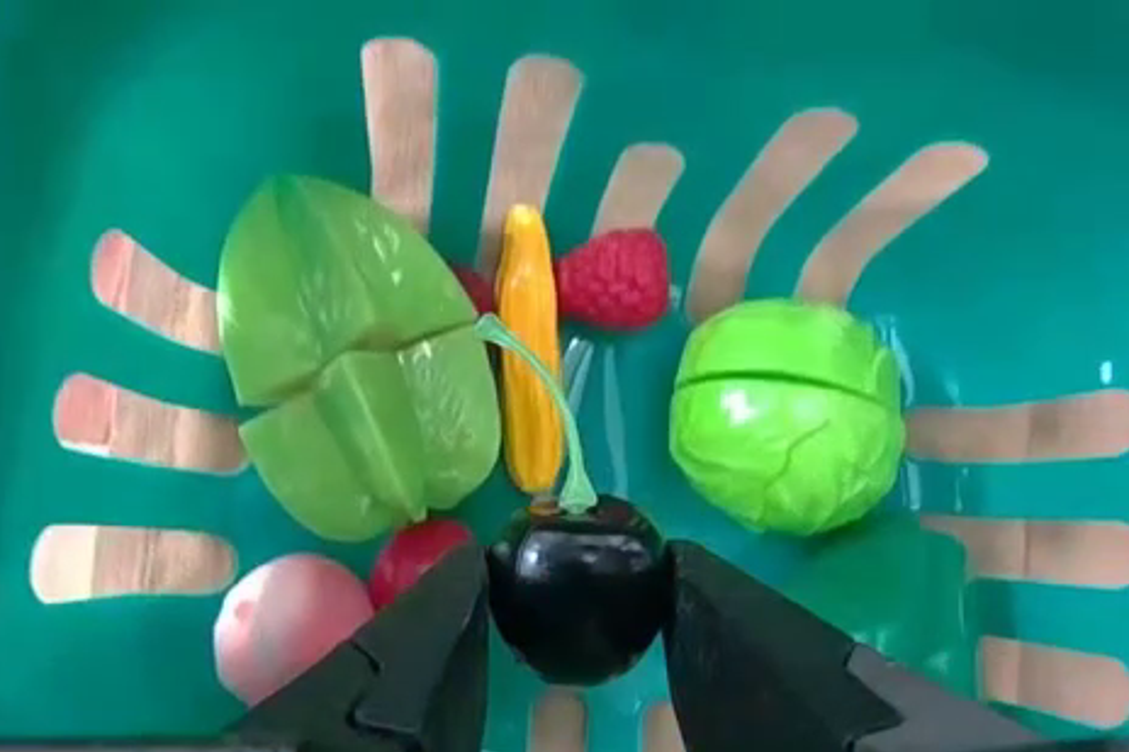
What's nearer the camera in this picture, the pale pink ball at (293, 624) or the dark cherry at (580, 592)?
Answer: the dark cherry
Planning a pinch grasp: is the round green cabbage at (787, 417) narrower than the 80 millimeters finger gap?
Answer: yep
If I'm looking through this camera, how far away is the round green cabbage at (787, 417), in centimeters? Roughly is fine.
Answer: roughly 16 centimeters
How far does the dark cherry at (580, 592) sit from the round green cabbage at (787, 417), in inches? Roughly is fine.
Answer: roughly 3 inches
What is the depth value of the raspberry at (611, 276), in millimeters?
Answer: roughly 175 millimeters
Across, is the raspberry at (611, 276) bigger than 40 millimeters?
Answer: nope
